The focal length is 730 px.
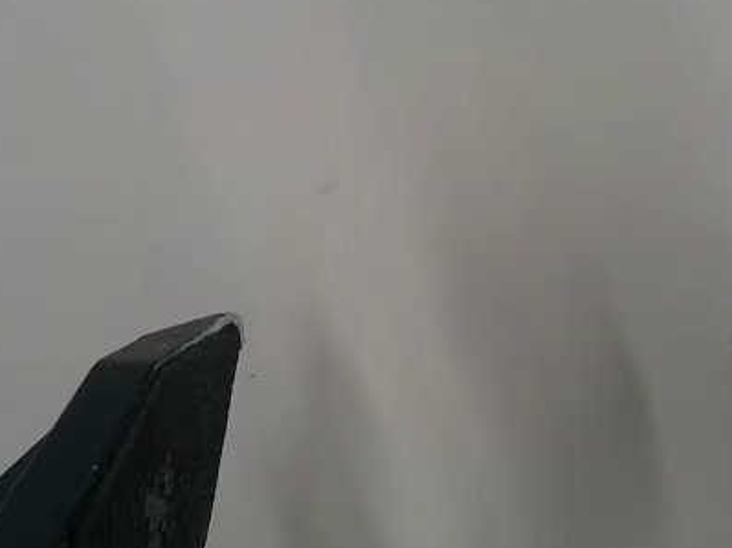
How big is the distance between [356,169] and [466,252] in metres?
0.026

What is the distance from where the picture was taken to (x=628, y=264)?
122 millimetres

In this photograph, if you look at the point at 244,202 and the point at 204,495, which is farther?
the point at 244,202

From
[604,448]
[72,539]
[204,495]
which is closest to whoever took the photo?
[72,539]

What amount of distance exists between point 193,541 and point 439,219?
0.229ft

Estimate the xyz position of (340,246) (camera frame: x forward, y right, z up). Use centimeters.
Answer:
(13.2, -0.4, 0.5)

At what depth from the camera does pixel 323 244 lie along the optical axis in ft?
0.435

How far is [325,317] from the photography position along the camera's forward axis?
0.129 metres

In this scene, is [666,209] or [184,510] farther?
[666,209]

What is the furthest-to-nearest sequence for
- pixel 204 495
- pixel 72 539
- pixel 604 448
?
pixel 604 448
pixel 204 495
pixel 72 539

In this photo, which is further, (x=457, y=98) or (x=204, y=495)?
(x=457, y=98)

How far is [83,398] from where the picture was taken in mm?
71

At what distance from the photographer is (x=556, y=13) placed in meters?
0.135

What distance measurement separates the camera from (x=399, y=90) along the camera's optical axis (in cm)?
13.6

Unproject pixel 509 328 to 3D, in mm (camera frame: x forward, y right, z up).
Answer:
(124, 25, -9)

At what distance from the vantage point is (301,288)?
0.131 m

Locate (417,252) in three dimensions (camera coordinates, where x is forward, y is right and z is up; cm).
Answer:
(12.9, 0.9, 0.4)

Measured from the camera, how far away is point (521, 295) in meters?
0.125

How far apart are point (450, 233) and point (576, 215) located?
0.022 m

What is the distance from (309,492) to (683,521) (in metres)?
0.060

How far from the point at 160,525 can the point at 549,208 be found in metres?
0.083

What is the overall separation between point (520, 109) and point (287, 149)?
44 mm

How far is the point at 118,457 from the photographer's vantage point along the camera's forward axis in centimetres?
6.6
